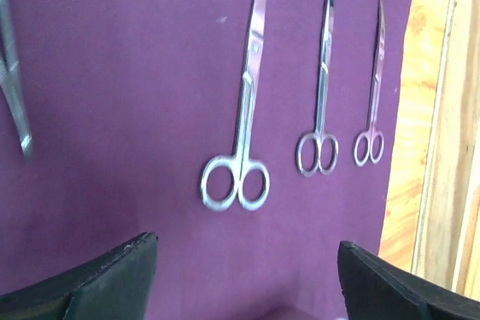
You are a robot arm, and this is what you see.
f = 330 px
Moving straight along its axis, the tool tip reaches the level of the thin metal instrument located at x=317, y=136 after 10.5 cm.
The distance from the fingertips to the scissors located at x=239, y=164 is 5.6 cm.
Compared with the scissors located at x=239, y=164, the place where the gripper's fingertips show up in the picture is lower.
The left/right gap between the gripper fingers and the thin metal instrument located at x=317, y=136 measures 4.7 cm to the right.
